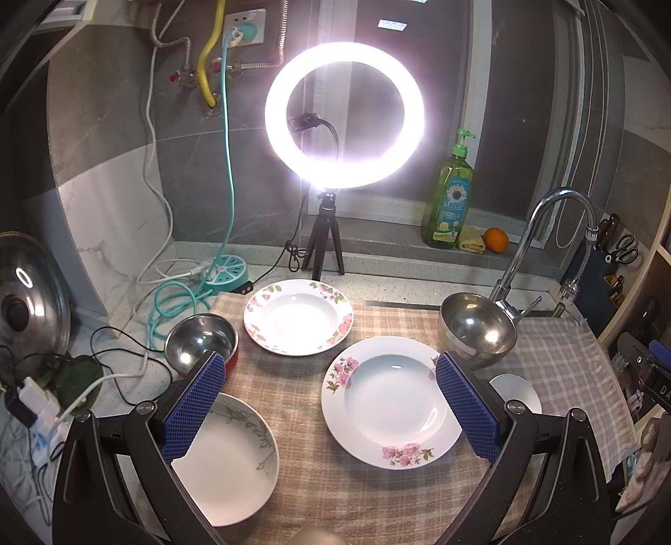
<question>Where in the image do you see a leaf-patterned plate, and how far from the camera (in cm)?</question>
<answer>(228, 461), 23.8 cm</answer>
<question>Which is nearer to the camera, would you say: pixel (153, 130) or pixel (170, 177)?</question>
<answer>pixel (153, 130)</answer>
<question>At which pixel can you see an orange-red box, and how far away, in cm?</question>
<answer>No orange-red box in view, so I can't say.</answer>
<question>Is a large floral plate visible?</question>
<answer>yes</answer>
